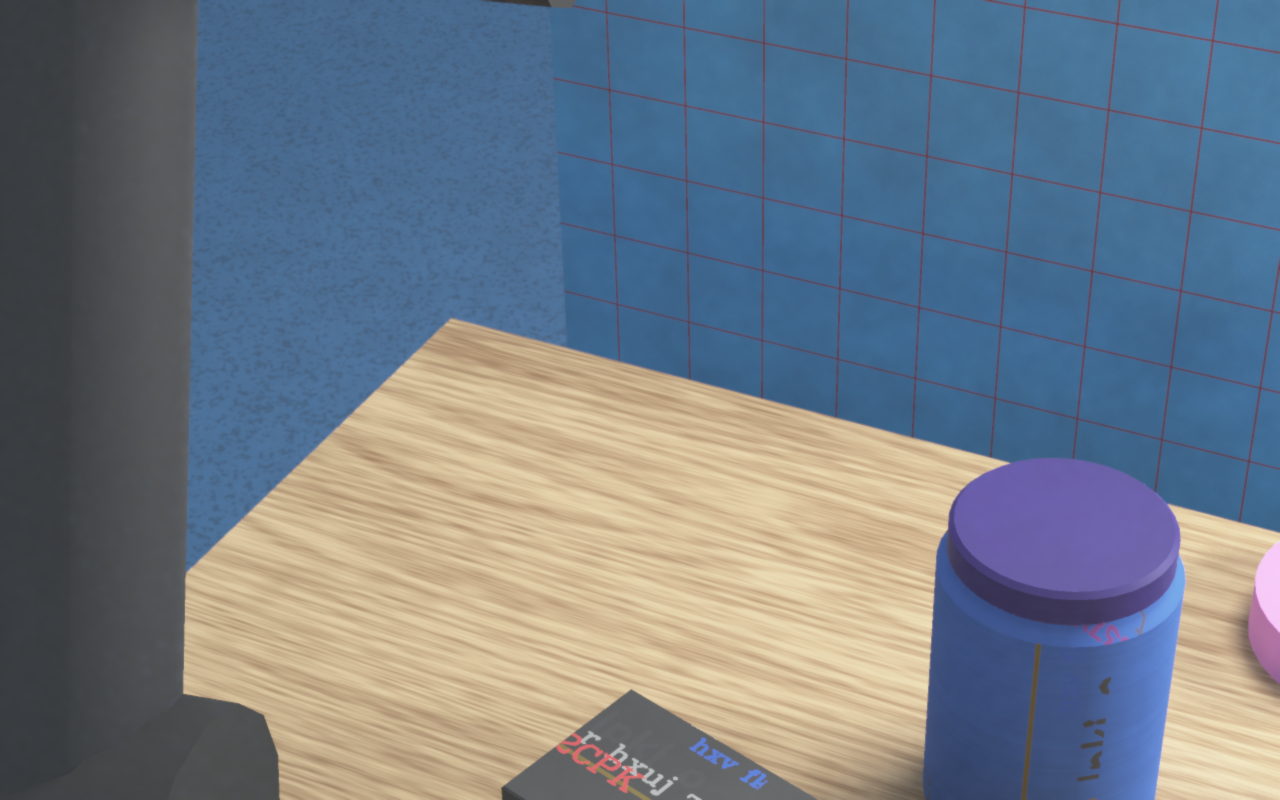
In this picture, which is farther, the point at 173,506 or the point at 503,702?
the point at 503,702

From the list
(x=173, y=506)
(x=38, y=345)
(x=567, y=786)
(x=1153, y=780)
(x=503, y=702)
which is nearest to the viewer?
(x=38, y=345)

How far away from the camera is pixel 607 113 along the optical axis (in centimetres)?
124.5

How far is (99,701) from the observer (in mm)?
630

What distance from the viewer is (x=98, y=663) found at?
2.057 feet

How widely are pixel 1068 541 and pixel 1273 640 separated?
0.581ft

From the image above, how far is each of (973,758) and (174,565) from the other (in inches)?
12.84

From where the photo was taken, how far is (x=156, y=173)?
1.985 feet

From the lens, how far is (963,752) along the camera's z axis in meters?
0.837

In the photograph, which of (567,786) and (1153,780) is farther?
(1153,780)

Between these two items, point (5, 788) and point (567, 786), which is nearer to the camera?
point (5, 788)

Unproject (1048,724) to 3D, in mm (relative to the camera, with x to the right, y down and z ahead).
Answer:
(144, 114, 808)

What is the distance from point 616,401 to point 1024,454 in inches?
9.87

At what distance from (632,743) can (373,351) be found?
1.783m

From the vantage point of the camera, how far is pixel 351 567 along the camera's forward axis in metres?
1.017

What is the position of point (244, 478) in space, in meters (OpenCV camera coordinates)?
(-0.409, 0.081, 2.373)

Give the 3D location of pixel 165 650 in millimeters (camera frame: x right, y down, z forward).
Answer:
(-133, 70, 645)

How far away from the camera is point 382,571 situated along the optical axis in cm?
101.4

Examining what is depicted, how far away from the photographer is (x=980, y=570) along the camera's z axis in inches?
31.25

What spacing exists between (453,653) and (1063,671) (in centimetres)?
28.5

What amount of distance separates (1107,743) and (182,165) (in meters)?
0.397

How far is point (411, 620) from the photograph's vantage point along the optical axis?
3.234 feet

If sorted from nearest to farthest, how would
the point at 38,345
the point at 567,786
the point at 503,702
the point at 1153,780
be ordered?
the point at 38,345 < the point at 567,786 < the point at 1153,780 < the point at 503,702
